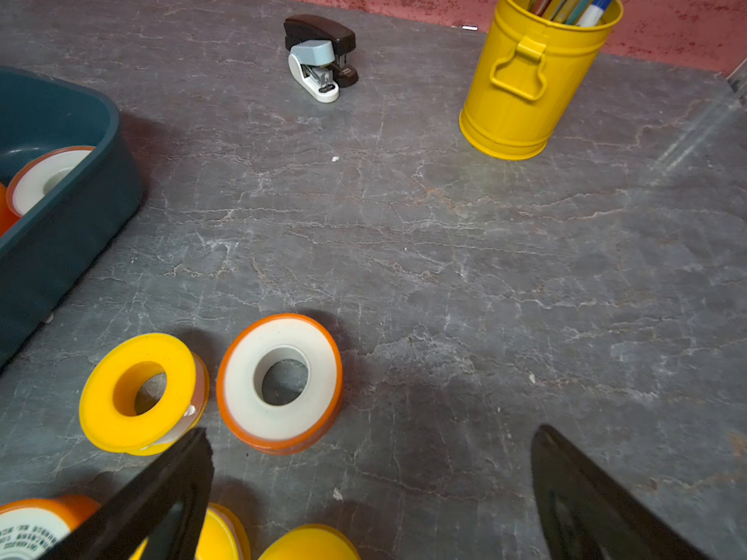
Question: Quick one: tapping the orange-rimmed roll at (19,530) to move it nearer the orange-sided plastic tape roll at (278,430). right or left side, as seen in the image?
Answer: left

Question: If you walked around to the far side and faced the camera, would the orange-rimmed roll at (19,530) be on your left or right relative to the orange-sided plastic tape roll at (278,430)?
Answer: right

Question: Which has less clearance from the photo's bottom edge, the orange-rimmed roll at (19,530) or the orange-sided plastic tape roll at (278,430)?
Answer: the orange-rimmed roll

